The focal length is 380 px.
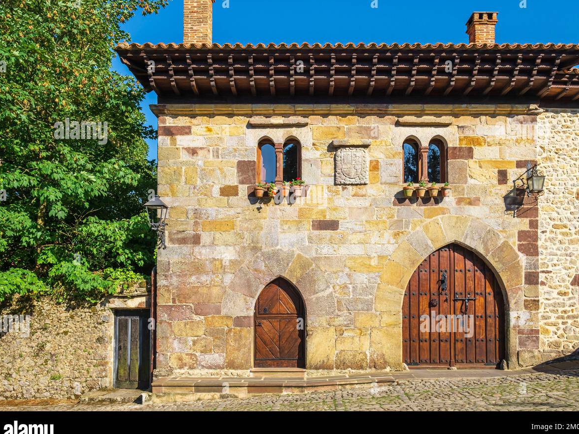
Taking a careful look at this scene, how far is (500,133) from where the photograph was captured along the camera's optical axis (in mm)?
7809

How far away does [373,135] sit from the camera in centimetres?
784

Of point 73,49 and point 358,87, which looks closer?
point 358,87

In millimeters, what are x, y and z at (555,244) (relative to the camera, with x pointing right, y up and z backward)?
(5522, -574, -7811)

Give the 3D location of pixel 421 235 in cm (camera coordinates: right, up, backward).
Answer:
(265, -38, -766)

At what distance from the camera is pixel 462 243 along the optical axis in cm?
766

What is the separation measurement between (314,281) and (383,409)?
2610 mm

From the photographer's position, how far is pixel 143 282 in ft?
26.8

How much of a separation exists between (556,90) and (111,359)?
35.6 feet

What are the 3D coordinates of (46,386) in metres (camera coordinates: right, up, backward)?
(-5.08, -3.56, -8.20)

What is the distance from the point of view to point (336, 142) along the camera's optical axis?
25.6 feet

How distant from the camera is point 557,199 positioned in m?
7.89

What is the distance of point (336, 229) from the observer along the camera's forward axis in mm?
7689

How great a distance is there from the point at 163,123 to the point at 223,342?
457cm

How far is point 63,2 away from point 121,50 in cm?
370

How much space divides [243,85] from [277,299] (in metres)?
4.32

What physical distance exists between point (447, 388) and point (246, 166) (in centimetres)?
557

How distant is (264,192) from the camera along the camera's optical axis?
7692mm

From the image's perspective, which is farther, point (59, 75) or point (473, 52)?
point (59, 75)

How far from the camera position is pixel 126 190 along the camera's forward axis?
9.75 metres
